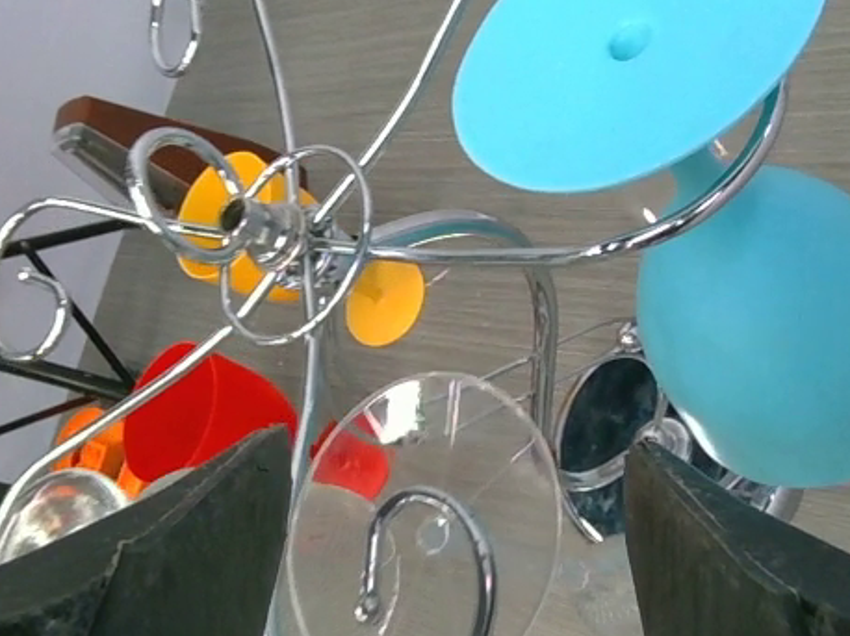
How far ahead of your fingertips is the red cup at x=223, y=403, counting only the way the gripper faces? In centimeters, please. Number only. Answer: 18.9
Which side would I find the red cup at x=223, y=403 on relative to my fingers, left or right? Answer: left
